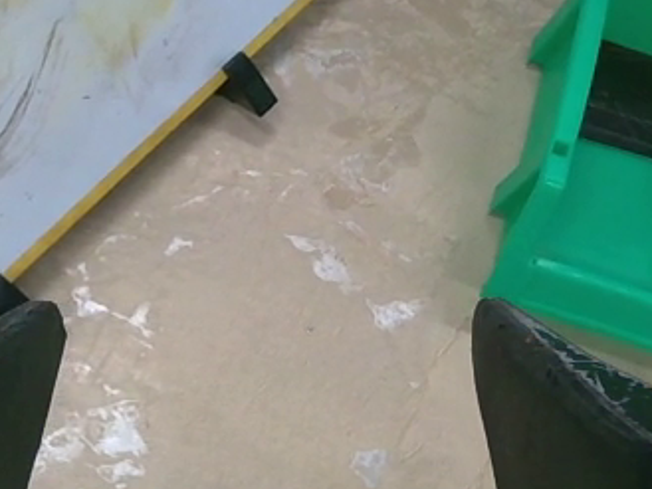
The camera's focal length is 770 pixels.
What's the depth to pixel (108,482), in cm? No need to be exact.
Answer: Depth: 34 centimeters.
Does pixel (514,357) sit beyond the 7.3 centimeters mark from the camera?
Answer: Yes
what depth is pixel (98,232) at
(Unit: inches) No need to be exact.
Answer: Close to 14 inches.
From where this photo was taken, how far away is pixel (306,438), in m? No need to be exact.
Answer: Somewhere near 0.35 meters.
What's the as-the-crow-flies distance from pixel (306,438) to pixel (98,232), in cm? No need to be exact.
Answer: Straight line: 14 centimeters.
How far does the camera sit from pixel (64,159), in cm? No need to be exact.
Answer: Somewhere near 33 centimeters.
